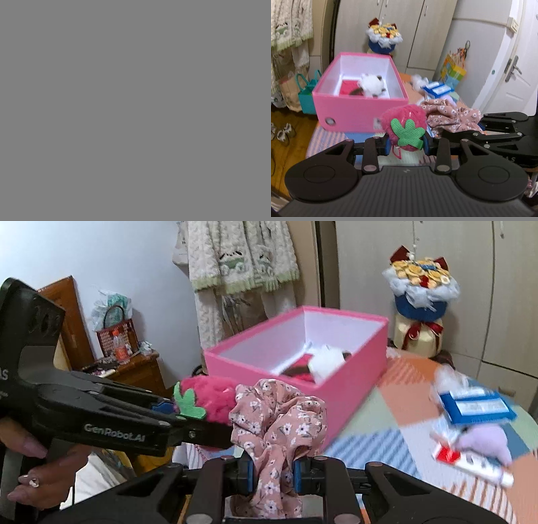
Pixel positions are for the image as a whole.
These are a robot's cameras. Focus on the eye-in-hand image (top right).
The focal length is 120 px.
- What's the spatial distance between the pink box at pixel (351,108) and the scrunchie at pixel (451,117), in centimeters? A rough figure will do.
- 19 cm
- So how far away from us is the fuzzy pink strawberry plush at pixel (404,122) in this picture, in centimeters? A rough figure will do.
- 13 cm
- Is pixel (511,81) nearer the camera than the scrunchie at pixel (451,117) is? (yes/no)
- no
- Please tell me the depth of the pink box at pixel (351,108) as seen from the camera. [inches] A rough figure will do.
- 9 in
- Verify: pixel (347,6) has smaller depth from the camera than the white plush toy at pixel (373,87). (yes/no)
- no
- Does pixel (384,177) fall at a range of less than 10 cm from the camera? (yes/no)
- yes
